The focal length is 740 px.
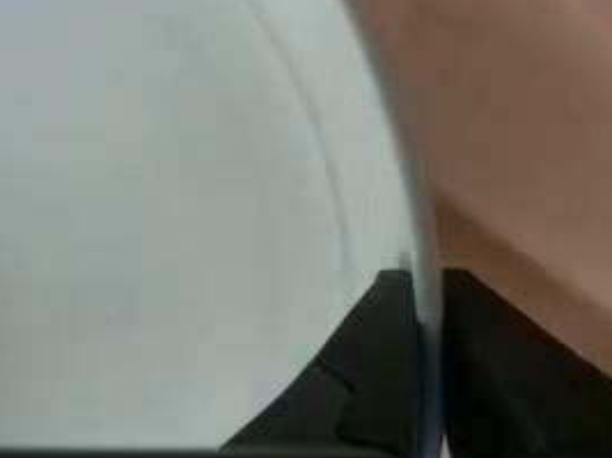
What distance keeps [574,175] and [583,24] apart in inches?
1.17

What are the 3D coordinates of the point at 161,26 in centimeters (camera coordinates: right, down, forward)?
(-2.6, -3.8, 13.7)

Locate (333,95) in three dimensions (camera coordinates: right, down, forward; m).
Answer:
(0.004, -0.021, 0.113)

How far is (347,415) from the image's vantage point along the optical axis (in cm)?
6.6

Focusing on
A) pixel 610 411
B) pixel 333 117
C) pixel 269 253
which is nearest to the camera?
pixel 610 411

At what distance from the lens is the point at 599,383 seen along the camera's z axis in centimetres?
7.0

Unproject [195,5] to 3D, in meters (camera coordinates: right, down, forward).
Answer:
(-0.019, -0.040, 0.131)

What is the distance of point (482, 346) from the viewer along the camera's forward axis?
79mm

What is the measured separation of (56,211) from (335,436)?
0.117 meters

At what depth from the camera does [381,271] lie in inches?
4.57

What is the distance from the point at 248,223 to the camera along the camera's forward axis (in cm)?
13.8

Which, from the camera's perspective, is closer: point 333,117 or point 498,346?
point 498,346

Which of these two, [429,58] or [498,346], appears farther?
[429,58]

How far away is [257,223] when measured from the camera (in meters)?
0.136

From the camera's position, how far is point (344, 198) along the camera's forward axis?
120mm

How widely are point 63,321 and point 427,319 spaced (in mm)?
104

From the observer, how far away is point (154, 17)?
137 millimetres

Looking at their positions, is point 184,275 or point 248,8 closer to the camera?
point 248,8

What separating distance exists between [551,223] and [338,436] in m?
0.100

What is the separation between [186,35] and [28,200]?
57mm

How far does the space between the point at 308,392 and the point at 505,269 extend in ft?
0.315

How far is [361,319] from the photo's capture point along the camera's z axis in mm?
87

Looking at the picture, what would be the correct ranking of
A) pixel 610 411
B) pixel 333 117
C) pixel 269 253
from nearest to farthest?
pixel 610 411
pixel 333 117
pixel 269 253
